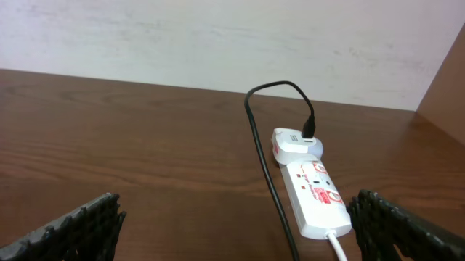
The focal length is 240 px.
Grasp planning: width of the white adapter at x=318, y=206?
Approximately 60 mm
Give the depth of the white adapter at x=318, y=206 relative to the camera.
Approximately 275 mm
